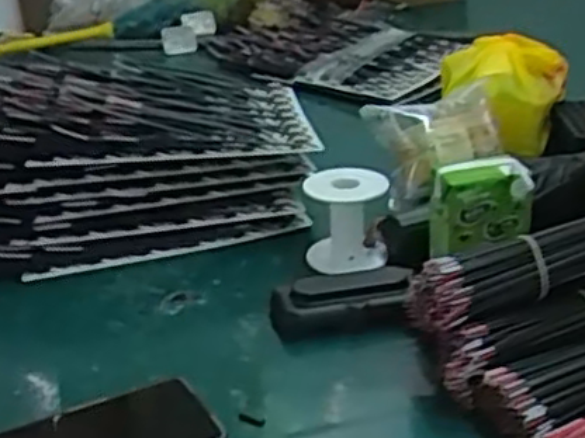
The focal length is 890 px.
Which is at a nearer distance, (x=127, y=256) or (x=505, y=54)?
(x=127, y=256)

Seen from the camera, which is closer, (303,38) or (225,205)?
(225,205)

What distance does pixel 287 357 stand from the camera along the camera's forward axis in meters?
0.598

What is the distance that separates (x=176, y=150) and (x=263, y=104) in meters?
0.141

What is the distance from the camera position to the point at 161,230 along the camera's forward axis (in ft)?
2.379

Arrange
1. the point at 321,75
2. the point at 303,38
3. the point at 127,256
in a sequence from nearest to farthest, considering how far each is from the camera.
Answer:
the point at 127,256 → the point at 321,75 → the point at 303,38

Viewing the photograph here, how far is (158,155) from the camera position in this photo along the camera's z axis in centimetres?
71.6

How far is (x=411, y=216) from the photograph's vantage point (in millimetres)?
674

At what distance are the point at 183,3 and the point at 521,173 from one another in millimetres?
771

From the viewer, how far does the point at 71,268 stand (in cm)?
70.8

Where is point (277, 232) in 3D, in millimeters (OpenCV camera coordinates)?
(-12, 11, 744)

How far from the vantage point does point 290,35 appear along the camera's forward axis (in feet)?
3.962

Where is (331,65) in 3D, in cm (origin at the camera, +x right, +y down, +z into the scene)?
(4.6, -18.4, 106.4)

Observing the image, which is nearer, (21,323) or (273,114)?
(21,323)

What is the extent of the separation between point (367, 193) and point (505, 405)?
23.2cm

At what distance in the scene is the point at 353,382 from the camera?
0.560 metres

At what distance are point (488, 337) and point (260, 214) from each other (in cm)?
27.2

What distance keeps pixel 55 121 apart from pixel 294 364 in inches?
11.89

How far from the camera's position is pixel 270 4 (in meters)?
1.238

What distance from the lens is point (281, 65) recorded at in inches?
43.24

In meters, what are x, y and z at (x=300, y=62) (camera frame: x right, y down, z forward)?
(0.010, -0.195, 1.107)

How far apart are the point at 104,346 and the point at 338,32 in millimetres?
688

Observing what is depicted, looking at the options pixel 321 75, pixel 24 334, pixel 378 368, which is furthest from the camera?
pixel 321 75
